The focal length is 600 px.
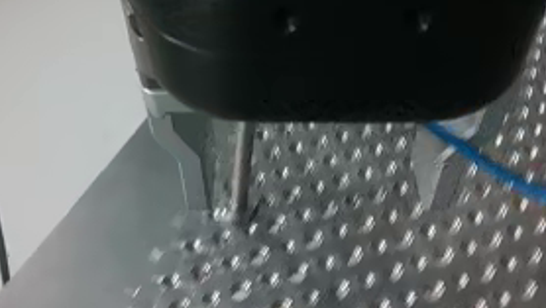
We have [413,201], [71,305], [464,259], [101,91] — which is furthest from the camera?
[101,91]

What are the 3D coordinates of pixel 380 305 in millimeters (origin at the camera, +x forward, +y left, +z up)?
(270, -49, -69)

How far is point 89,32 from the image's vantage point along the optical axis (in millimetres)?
1452

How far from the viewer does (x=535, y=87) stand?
1.238ft

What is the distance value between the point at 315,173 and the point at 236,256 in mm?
65

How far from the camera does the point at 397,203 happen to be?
0.308 m

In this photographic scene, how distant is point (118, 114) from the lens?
1285 mm

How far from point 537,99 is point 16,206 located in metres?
0.973

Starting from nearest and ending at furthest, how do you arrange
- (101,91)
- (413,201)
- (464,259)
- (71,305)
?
(71,305)
(464,259)
(413,201)
(101,91)

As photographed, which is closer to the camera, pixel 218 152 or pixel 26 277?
pixel 26 277

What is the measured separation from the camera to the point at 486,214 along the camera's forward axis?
0.308 metres

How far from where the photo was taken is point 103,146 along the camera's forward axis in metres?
1.224

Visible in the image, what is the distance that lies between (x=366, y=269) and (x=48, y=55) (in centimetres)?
126.7

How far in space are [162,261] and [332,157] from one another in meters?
0.109

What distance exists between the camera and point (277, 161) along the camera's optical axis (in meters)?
0.318

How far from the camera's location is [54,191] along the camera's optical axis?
3.719 ft

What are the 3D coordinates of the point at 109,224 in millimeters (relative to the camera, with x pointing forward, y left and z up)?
(284, 78, -34)

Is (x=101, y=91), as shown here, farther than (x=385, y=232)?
Yes

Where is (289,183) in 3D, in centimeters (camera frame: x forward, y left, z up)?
(31.0, -0.9, -1.5)

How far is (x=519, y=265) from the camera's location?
0.950ft

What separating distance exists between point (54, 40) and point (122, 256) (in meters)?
1.272

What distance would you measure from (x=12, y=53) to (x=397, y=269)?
130.5cm

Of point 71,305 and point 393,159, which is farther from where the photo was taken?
point 393,159
